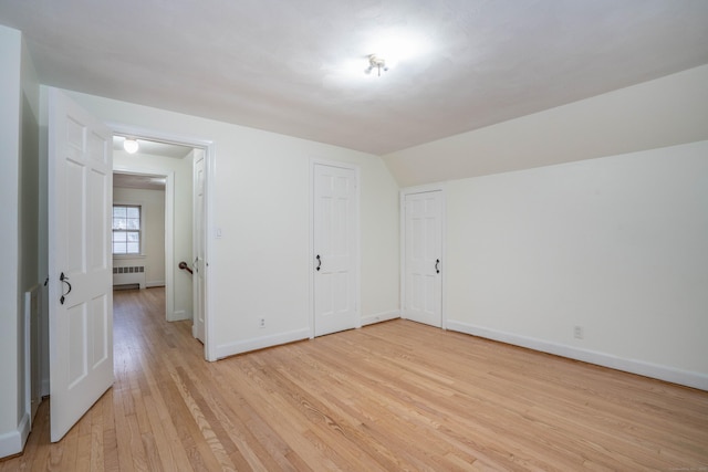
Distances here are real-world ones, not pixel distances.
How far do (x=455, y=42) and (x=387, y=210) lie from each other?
128 inches

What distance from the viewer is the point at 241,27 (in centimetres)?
187

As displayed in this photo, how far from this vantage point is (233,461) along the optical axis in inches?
75.0

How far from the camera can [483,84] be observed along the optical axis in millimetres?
2578

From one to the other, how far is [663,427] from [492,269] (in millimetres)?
2179

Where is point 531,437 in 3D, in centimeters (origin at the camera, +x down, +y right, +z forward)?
(133, 117, 213)

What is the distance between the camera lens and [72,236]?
2.26m

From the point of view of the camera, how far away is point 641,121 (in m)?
2.82

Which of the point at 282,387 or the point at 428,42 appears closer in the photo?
the point at 428,42

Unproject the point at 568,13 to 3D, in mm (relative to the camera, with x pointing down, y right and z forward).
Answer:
(-1205, 1160, 1748)

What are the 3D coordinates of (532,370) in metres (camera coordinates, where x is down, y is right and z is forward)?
(1.33, 1.77, 3.19)

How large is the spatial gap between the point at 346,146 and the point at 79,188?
3001mm

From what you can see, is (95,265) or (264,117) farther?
(264,117)

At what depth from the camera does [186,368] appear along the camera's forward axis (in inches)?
128

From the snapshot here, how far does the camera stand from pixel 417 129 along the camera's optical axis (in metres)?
3.75

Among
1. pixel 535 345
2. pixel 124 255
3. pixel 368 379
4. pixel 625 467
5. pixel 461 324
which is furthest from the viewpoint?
pixel 124 255

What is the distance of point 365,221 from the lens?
484cm

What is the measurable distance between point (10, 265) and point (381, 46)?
2635 mm

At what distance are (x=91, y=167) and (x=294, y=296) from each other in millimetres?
2408

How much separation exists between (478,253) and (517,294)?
69 centimetres

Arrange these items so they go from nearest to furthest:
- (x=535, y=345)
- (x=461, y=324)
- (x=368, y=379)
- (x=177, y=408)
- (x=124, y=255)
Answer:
(x=177, y=408) → (x=368, y=379) → (x=535, y=345) → (x=461, y=324) → (x=124, y=255)

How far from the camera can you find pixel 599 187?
335 cm

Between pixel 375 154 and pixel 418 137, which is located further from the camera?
pixel 375 154
